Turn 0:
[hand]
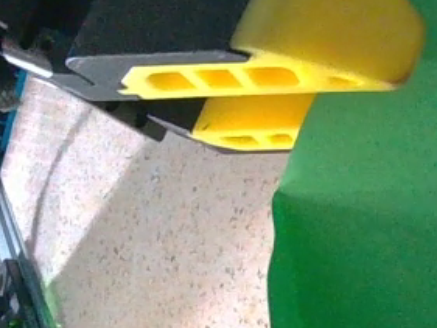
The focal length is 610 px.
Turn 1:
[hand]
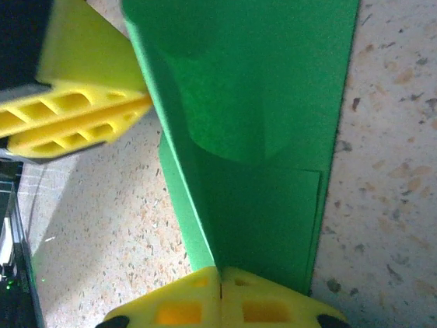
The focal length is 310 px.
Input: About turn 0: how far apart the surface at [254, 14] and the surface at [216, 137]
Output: Approximately 2.4 inches.
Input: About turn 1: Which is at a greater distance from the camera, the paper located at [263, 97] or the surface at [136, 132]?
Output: The surface at [136, 132].
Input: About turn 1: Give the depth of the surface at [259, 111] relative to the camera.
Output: Approximately 3.9 inches.
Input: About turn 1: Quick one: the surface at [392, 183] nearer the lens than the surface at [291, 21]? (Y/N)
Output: Y.
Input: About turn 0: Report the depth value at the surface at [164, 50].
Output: Approximately 4.7 inches.
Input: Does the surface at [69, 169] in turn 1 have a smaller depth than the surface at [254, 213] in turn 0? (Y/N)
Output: N.
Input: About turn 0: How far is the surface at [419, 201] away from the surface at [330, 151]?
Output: Approximately 1.0 inches.
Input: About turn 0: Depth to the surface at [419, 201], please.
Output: Approximately 4.7 inches.
